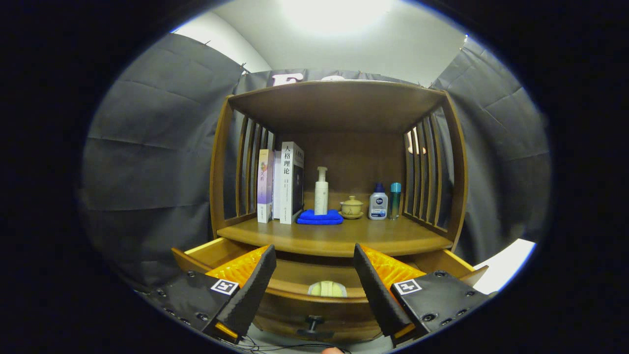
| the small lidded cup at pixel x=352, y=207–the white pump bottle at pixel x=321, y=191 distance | 113 mm |
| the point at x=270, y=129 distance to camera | 574 mm |
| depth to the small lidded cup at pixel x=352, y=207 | 504 mm |
